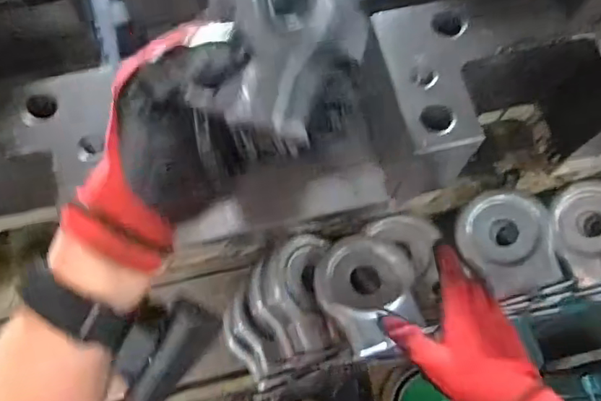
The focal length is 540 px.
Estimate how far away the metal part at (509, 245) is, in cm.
58.6
